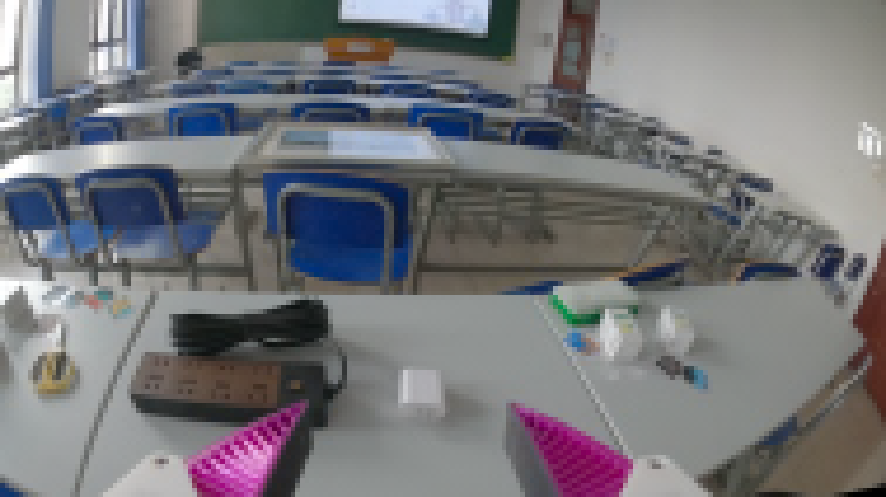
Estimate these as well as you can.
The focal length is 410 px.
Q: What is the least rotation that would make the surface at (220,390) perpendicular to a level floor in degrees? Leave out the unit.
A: 89
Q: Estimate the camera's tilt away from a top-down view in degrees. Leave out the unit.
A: 62
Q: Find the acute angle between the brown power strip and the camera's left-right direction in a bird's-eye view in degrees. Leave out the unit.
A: 12
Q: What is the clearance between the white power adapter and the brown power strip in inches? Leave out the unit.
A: 3
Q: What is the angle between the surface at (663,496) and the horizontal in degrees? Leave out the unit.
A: 28
